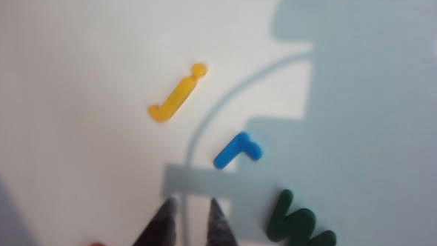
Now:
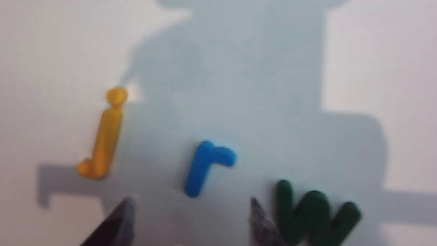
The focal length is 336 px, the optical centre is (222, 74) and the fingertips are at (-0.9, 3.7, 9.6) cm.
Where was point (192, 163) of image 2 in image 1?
[227, 145]
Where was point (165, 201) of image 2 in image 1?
[196, 163]
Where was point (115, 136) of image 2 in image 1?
[184, 99]
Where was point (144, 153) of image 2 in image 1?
[198, 120]
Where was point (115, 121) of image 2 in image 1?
[189, 88]
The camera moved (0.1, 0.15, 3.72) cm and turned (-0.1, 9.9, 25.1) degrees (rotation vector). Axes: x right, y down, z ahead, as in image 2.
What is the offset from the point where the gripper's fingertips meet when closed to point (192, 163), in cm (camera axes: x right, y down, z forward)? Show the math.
Same point in image 1: (227, 145)
Lens distortion: small, but the parallax is too slight for a reliable depth
Estimated depth ≈ 13.8 cm
Right of the camera = (x - centre x) · depth / focal length = (192 - 222) · 13.8 / 336 = -1.2 cm
Down from the camera = (y - centre y) · depth / focal length = (163 - 74) · 13.8 / 336 = 3.7 cm
Offset = (right, down, depth) - fingertips = (-1.2, 3.7, 13.8) - (-0.9, 3.7, 9.6) = (-0.3, 0.0, 4.2) cm
Between the fingers? no
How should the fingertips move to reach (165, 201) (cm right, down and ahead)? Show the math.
Same point in image 1: (196, 163)
Lens distortion: small
With the camera's turn undone = (196, 163) rotated by (0.1, -9.9, -25.1) degrees = (180, 179)
Parallax in y = 179 - 201 = -22 px
Pixels from centre = 179 - 74 = 105 px
Depth = (focal length · move down - pixels from centre · move ahead) / parallax = (336 · 0.15 - 105 · 3.72) / (-22) = (50.4 - 390.6) / (-22) = -340.2 / (-22) = 15.5 cm
Right of the camera = (x - centre x) · depth / focal length = (165 - 222) · 15.5 / 336 = -2.6 cm
Down from the camera = (y - centre y) · depth / focal length = (201 - 74) · 15.5 / 336 = 5.9 cm
Offset = (right, down, depth) - fingertips = (-2.6, 5.9, 15.5) - (-0.9, 3.7, 9.6) = (-1.7, 2.2, 5.9) cm
Between the fingers? no
